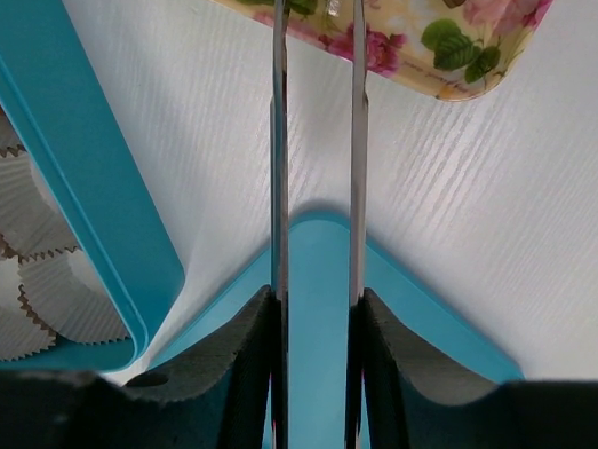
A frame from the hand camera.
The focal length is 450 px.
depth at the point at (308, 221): 23 centimetres
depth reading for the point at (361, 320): 12 centimetres
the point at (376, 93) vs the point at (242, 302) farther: the point at (242, 302)
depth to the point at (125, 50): 21 centimetres
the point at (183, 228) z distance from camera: 25 centimetres
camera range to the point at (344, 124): 21 centimetres
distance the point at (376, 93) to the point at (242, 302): 14 centimetres
